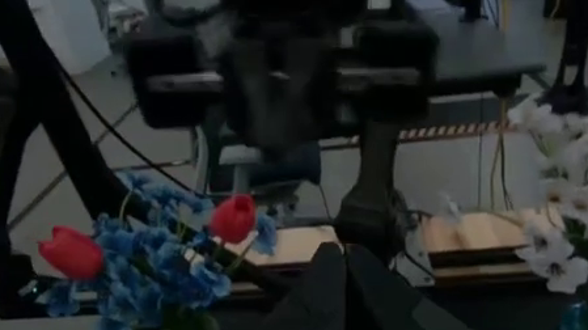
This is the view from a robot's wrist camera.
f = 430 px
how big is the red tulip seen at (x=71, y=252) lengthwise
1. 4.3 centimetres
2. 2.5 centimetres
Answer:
1. 4.3 centimetres
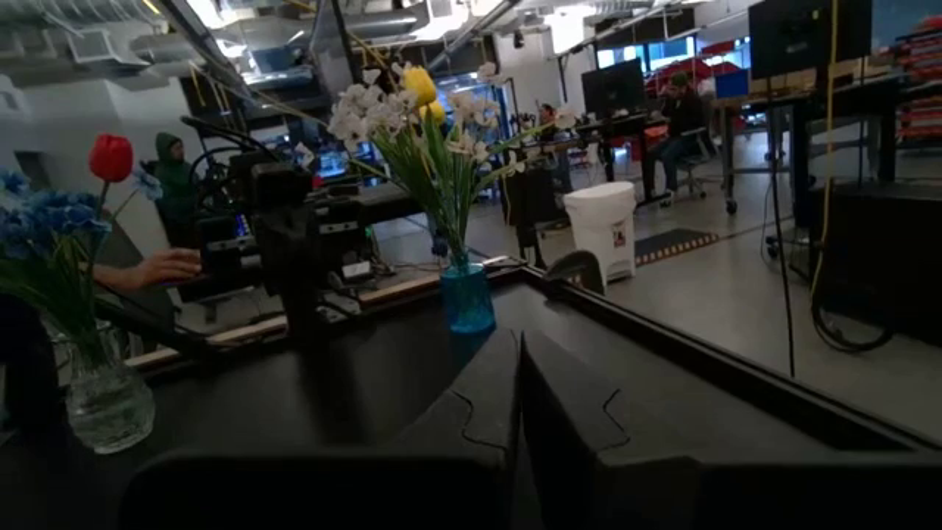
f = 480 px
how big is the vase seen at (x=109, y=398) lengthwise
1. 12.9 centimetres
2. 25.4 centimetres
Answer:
1. 12.9 centimetres
